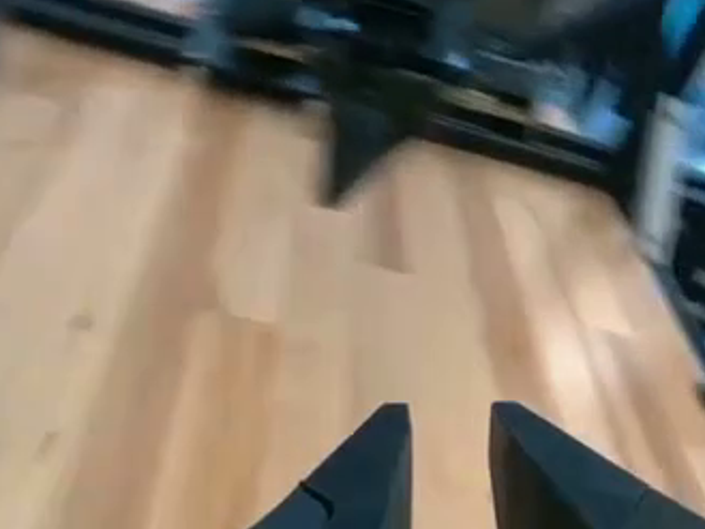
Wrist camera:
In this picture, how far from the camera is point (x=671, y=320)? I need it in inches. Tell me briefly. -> 21.4 inches from the camera.
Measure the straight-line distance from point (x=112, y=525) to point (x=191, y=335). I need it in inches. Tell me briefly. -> roughly 4.7 inches
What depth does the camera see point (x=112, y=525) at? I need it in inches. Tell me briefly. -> Maybe 11.3 inches.
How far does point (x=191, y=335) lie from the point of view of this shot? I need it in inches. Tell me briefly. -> Roughly 15.1 inches from the viewpoint.
